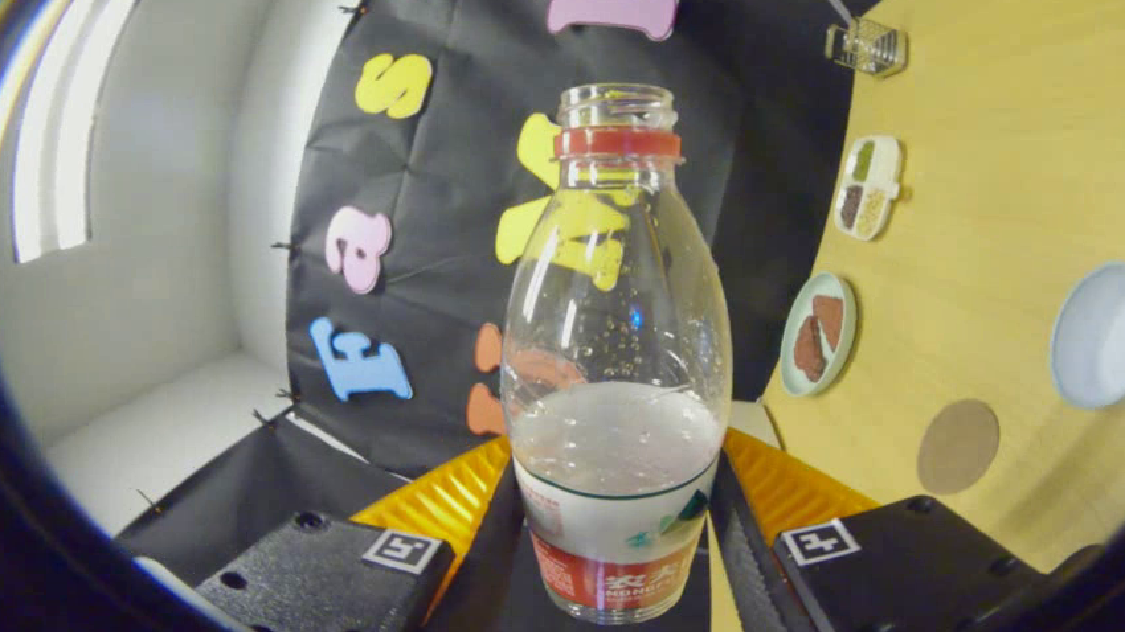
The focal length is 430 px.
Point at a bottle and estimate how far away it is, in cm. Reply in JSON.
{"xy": [617, 336], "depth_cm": 9.3}
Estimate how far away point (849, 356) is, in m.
0.49
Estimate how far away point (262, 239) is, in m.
1.20
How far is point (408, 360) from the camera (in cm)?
100.1
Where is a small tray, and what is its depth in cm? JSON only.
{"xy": [823, 287], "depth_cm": 59.5}
